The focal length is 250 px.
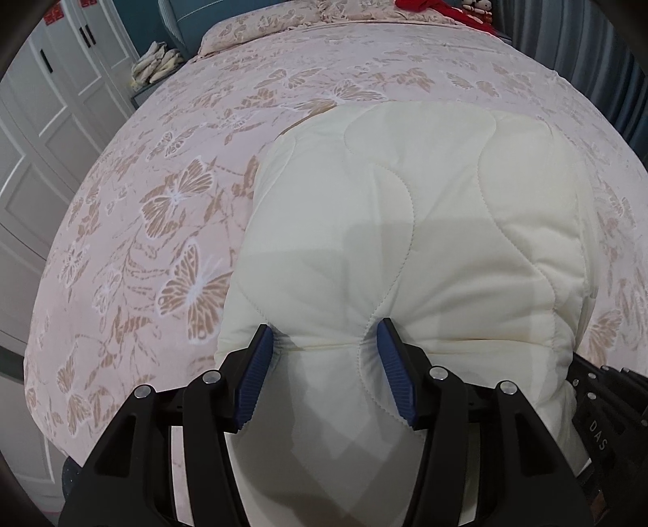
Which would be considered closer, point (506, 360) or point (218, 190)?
point (506, 360)

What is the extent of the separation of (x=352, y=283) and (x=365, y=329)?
0.074ft

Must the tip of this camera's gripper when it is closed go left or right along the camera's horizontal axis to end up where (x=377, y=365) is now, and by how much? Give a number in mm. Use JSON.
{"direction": "right", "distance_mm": 25}

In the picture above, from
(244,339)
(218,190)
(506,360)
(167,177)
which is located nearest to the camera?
(506,360)

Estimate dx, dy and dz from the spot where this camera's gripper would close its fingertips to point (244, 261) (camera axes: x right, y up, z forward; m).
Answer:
(-0.044, 0.035, 0.002)

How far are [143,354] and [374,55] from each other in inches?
26.67

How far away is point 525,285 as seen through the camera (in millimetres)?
85

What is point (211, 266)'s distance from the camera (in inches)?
8.28

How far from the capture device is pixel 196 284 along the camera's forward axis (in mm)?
203

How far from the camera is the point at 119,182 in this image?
0.34m

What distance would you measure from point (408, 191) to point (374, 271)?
0.143 ft

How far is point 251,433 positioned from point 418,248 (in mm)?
123

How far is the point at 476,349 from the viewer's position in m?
0.09

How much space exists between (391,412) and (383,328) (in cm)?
4.0

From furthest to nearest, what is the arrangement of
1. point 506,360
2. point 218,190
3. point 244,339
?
point 218,190 → point 244,339 → point 506,360

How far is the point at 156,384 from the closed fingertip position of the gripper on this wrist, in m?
0.17

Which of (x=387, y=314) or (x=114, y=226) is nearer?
(x=387, y=314)

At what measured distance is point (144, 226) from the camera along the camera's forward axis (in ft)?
0.85

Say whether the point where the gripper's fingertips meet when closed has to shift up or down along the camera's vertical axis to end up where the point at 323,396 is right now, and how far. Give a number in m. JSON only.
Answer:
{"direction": "down", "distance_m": 0.028}

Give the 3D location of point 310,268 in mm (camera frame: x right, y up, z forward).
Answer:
(-7, -3, 119)

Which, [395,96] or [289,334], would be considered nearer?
[289,334]

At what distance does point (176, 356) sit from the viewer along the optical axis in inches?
6.85

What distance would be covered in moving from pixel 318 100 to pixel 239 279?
321mm

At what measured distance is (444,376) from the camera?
0.228ft

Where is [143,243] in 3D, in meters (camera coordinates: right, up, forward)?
(-0.218, 0.023, 0.244)

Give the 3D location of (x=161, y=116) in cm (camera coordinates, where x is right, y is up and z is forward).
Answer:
(-42.6, 38.1, 46.6)

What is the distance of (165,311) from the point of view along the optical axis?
19.5 cm
